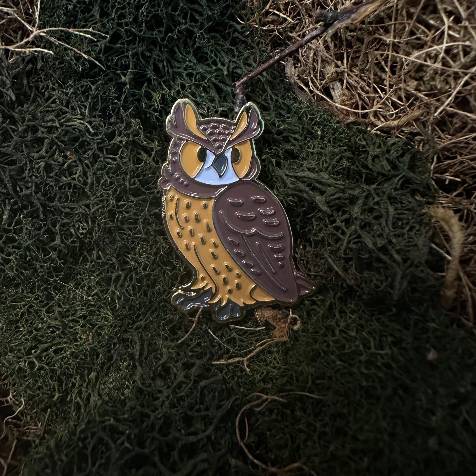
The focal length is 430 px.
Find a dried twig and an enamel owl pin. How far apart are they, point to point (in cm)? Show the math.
Dried twig: at (265, 343), depth: about 8.2 cm
Enamel owl pin: at (225, 215), depth: about 8.5 cm
Difference across the image: about 2.5 cm
Depth difference = 8.5 - 8.2 = 0.3 cm
Total distance = sqrt(difference across the image^2 + depth difference^2) = sqrt(2.5^2 + 0.3^2) = 2.5 cm
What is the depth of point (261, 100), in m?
0.089
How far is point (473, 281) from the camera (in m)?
0.073
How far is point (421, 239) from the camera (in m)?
0.072
